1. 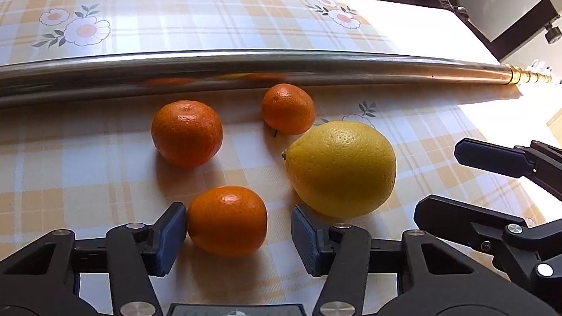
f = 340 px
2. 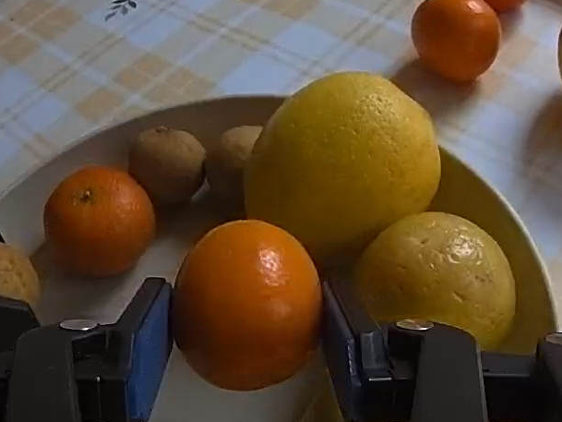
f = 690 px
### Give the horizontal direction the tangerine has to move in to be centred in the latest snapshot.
right

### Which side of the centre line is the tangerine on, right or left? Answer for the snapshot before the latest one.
left

